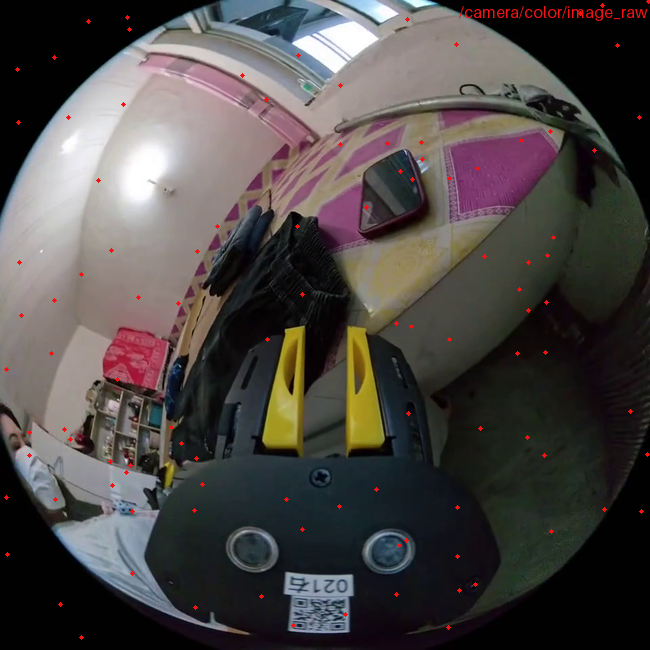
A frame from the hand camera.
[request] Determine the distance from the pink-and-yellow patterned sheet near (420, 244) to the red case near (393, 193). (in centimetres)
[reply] 9.8 cm
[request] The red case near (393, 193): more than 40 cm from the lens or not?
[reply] No.
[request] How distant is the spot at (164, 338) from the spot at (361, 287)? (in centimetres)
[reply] 363.1 cm or so.
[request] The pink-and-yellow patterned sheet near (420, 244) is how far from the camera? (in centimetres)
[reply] Looks like 16.9 cm.
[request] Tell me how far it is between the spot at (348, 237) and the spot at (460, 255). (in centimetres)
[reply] Roughly 16.4 cm.
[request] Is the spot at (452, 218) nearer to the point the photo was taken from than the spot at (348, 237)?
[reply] Yes.
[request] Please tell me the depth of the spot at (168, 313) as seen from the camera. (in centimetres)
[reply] The spot at (168, 313) sits about 227.1 cm away.
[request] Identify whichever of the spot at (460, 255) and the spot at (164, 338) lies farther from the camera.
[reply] I'd go with the spot at (164, 338).
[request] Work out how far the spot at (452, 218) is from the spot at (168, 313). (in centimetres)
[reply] Just about 327.5 cm.
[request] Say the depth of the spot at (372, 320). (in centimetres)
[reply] The depth is 18.1 cm.
